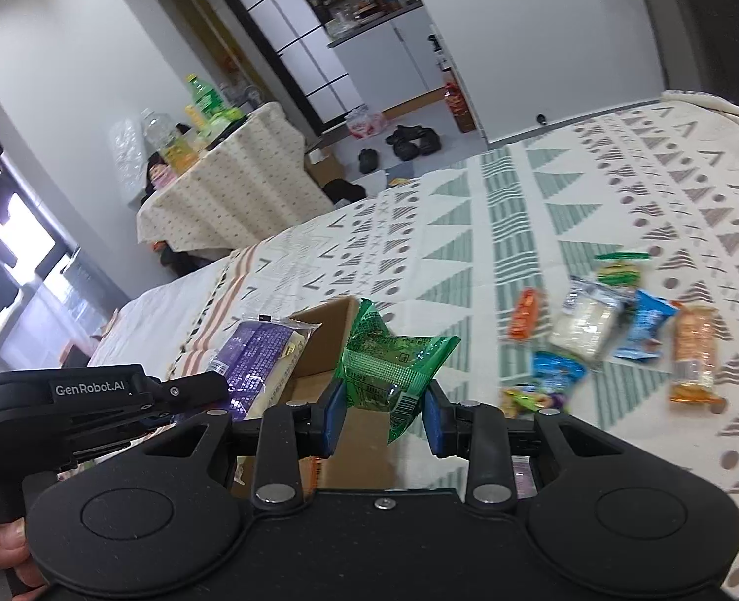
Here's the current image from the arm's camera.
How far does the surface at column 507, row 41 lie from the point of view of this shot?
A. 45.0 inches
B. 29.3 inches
A.
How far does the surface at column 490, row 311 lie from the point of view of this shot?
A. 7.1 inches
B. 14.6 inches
B.
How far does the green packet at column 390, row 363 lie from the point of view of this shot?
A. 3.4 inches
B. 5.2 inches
B.
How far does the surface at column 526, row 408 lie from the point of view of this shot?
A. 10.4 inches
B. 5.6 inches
A.
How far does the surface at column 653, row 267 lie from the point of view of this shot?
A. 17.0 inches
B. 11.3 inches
B.
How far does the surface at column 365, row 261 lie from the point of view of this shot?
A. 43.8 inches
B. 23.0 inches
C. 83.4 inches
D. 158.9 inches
B.
